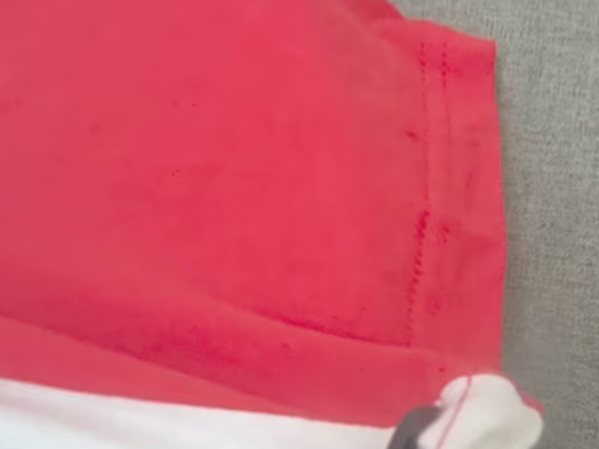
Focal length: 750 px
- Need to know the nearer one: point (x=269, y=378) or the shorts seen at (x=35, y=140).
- Point (x=269, y=378).
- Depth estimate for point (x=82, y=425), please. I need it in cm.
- 16.3 cm.
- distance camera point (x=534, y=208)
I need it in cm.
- 18.6 cm.
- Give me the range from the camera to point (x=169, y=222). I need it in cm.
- 20.4 cm.
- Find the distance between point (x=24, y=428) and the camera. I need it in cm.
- 16.7 cm.
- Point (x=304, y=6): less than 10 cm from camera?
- No.
